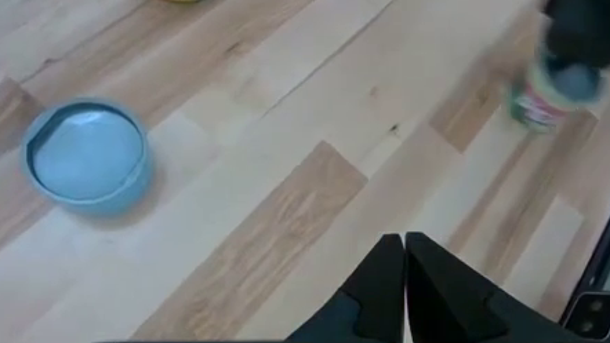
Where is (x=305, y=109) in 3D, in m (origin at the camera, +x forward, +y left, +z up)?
(0.347, -0.002, 0.048)

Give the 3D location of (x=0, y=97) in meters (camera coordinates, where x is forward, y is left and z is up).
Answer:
(0.308, 0.191, 0.047)

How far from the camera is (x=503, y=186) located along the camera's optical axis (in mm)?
360

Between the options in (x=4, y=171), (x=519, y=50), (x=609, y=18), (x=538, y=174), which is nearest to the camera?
(x=609, y=18)

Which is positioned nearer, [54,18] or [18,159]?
[18,159]

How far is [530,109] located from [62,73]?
35.8 centimetres

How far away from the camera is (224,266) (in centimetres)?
30.0

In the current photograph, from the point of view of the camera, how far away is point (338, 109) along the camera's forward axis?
0.352 meters

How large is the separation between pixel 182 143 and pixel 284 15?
137 millimetres

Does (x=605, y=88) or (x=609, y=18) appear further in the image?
(x=605, y=88)

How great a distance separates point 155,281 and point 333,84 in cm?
19.3

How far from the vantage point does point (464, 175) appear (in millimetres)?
356

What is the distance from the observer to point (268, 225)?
31.4 cm

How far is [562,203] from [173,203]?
12.48 inches

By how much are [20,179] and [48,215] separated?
0.029m

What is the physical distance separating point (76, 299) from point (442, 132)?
0.284 metres

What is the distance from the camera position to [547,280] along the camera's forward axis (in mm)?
341

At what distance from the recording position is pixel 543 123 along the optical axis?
374 millimetres

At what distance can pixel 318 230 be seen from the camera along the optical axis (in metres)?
0.319

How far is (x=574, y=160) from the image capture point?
15.12 inches

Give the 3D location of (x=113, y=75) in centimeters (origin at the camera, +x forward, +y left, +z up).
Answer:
(32.7, 13.0, 6.7)

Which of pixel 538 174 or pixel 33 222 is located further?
pixel 538 174

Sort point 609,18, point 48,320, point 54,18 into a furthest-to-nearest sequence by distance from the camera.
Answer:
1. point 54,18
2. point 48,320
3. point 609,18
